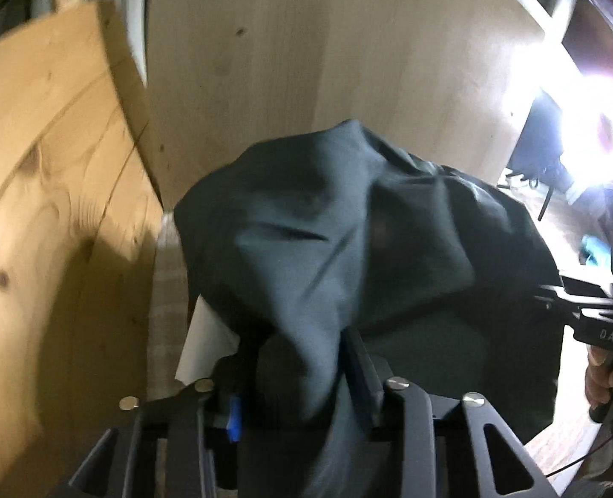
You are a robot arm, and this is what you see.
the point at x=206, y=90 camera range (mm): 195
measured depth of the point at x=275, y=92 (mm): 212
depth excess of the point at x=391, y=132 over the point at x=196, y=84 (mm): 87
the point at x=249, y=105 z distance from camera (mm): 217
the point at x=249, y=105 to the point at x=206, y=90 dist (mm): 44
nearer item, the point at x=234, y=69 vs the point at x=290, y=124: point at x=234, y=69
